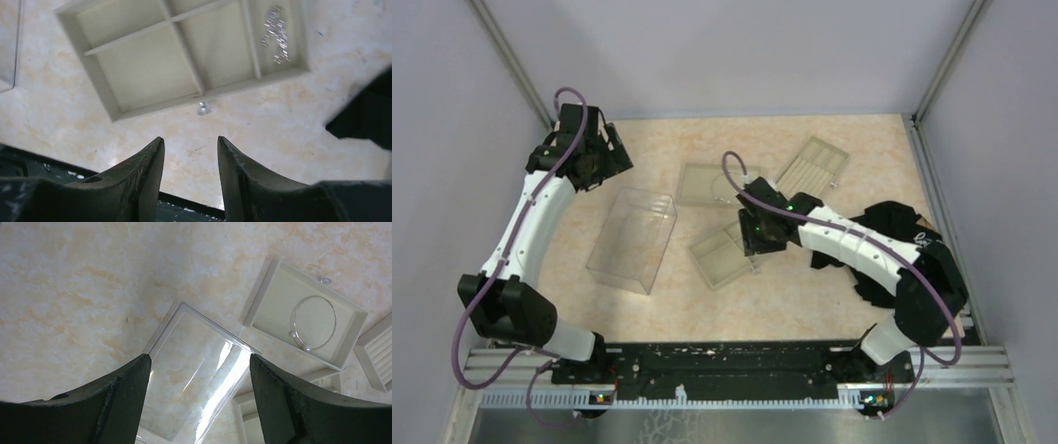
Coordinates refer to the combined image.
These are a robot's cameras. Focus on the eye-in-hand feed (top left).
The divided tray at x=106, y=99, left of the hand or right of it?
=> left
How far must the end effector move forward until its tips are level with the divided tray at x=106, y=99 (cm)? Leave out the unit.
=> 10
